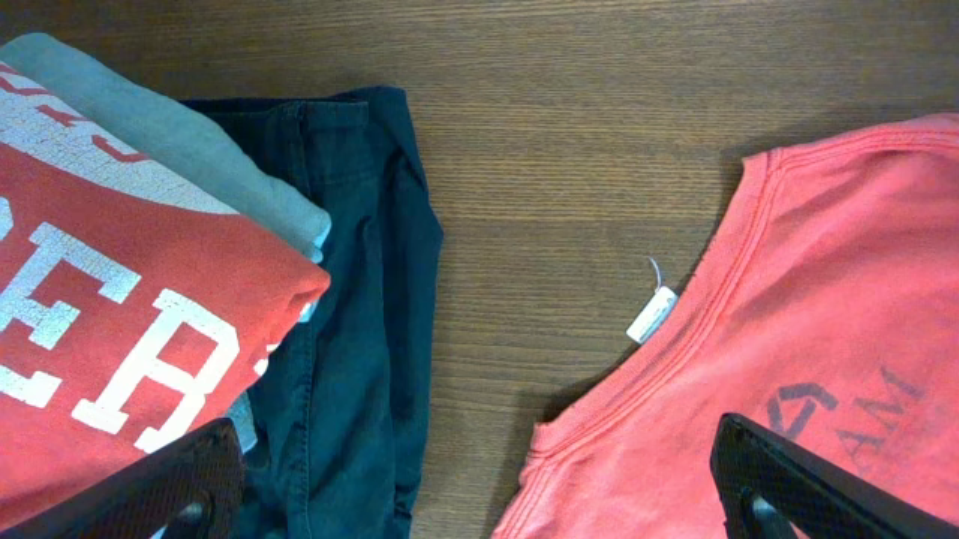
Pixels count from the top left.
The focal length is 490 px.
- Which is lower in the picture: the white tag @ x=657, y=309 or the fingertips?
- the fingertips
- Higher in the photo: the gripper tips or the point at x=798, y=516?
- the gripper tips
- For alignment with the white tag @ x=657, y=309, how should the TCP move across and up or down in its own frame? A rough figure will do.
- right 10 centimeters, down 6 centimeters
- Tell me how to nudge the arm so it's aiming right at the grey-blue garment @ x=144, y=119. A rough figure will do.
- left 15 centimeters, up 4 centimeters
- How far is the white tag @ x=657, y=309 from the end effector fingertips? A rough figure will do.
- 19 centimeters
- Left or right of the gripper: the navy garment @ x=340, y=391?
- left
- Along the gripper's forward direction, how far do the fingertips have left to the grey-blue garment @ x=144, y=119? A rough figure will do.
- 15 centimeters
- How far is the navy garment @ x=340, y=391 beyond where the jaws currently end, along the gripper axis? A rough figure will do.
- 11 centimeters
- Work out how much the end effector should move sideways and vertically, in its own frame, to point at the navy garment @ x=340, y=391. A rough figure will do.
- left 7 centimeters, down 8 centimeters
